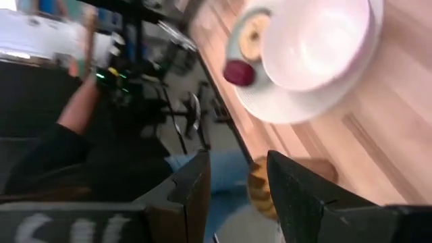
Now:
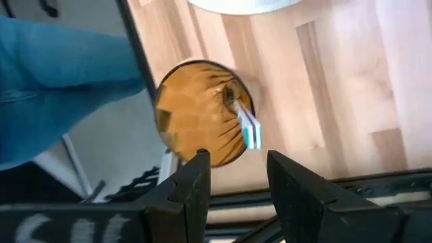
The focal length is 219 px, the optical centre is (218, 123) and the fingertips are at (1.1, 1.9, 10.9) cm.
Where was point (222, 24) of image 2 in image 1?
[293, 131]
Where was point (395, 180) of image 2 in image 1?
out of view
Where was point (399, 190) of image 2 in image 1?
out of view
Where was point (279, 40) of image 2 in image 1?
[333, 132]
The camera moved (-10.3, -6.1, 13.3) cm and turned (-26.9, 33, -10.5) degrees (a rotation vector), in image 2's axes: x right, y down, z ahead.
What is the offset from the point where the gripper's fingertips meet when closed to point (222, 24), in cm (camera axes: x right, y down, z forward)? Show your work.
Same point in image 1: (293, 131)
Lens distortion: small
With the camera's turn undone = (293, 131) rotated by (26.9, -33, 10.5) degrees = (170, 23)
Parallax in x = 170 - 222 = -52 px
Pixels from centre = 170 - 218 = -48 px
Depth = (focal length × move right - pixels from centre × move ahead) / parallax = (219 × (-10.3) - (-48) × 13.3) / (-52) = (-2255.7 - (-638.4)) / (-52) = -1617.3 / (-52) = 31.1 cm
Right of the camera = (x - centre x) × depth / focal length = (222 - 218) × 31.1 / 219 = 0.6 cm
Down from the camera = (y - centre y) × depth / focal length = (24 - 123) × 31.1 / 219 = -14.1 cm
From the fingertips = (right, down, depth) - fingertips = (0.6, -14.1, 31.1) - (1.1, 1.9, 10.9) = (-0.5, -16.0, 20.2) cm
Would closing now pinch that exact spot? no
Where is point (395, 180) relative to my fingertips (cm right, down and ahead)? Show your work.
Same point in image 1: out of view, so can't triangulate
Depth by eye ≈ 26.2 cm
Right of the camera ≈ 21.4 cm
Down from the camera ≈ 7.0 cm
From the fingertips = (right, down, depth) - fingertips = (21.4, 7.0, 26.2) - (1.1, 1.9, 10.9) = (20.3, 5.1, 15.3) cm
Would closing now pinch that exact spot? no
